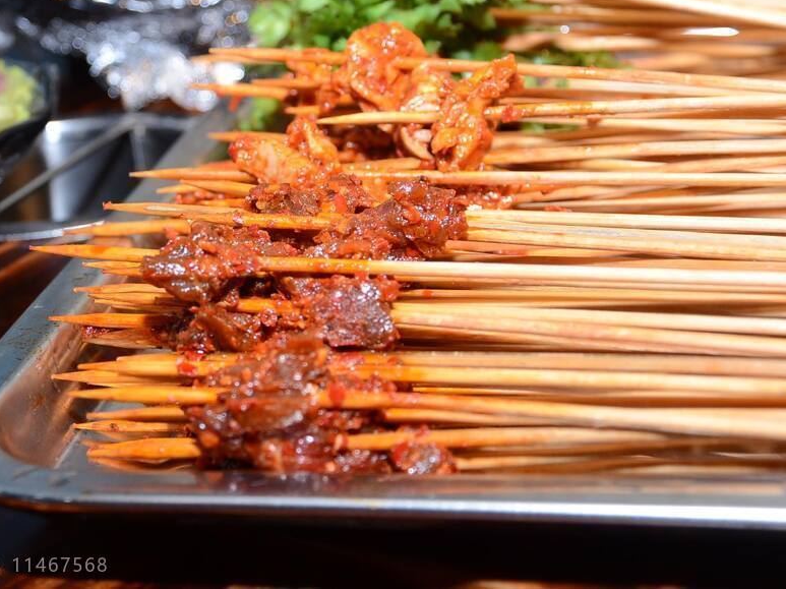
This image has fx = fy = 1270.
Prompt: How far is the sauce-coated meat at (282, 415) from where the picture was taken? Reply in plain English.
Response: From where the picture was taken, the sauce-coated meat at (282, 415) is about 26.5 cm away.

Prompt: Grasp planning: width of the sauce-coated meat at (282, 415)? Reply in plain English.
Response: The real width of the sauce-coated meat at (282, 415) is roughly 3.8 cm.

